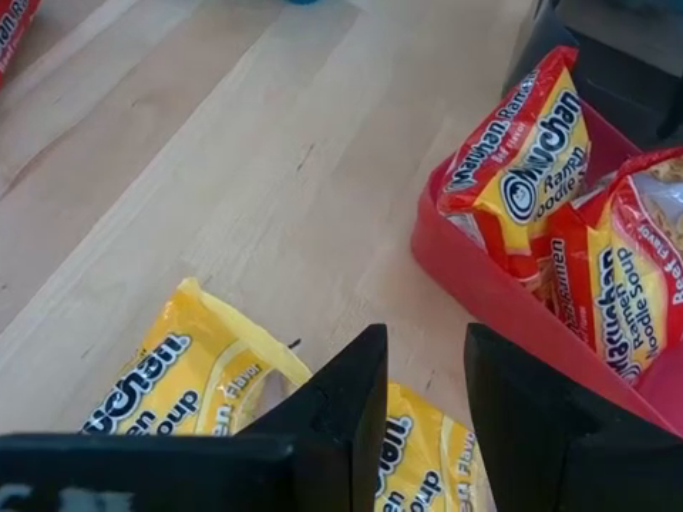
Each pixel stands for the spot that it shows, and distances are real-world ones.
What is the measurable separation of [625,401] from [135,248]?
0.256m

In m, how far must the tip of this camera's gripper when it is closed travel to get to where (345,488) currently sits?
0.057

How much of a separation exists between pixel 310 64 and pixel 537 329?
232 mm

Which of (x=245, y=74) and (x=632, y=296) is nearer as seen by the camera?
(x=632, y=296)

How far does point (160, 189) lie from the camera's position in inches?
10.73

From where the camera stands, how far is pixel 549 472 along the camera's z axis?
6.1cm

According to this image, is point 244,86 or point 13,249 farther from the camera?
point 244,86

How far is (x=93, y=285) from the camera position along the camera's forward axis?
9.75 inches

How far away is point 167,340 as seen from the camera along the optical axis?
21.3 centimetres

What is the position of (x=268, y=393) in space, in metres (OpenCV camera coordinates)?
(-0.032, 0.061, 0.207)

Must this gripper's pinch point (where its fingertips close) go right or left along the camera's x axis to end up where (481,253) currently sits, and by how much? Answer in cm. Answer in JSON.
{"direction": "right", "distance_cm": 4.7}

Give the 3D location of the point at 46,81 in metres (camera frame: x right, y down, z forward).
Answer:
(-0.174, -0.103, 0.288)

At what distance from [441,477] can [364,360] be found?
145 mm

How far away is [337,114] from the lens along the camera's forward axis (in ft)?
1.020

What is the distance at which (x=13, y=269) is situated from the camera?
0.804 feet

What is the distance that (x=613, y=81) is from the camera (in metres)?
0.364

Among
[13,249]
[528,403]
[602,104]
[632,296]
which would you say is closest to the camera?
[528,403]

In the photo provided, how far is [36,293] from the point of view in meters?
0.242

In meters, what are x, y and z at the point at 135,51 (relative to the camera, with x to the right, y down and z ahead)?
(-0.130, -0.130, 0.306)

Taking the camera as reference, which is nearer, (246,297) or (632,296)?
(632,296)

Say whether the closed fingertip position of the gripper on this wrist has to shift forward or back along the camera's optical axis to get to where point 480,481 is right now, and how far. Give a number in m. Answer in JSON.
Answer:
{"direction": "forward", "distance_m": 0.093}

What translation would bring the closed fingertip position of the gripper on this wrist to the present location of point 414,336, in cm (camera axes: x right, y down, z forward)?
(2.3, 2.6, 15.3)

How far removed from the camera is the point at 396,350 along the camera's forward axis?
256mm

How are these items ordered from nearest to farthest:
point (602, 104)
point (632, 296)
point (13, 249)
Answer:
point (632, 296) → point (13, 249) → point (602, 104)

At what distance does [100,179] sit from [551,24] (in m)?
0.278

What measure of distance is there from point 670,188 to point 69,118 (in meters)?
0.332
